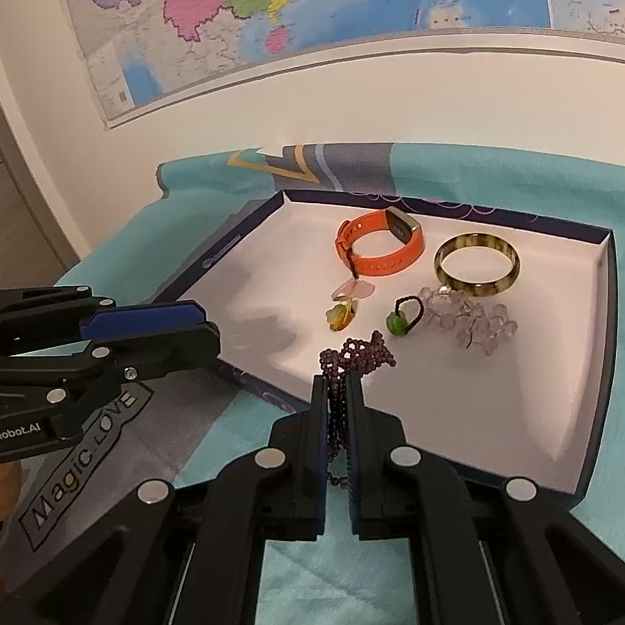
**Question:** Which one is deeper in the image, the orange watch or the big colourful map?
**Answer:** the big colourful map

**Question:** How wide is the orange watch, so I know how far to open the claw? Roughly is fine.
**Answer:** 63 mm

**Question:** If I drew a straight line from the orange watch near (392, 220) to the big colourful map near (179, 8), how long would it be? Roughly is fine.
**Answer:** 410 mm

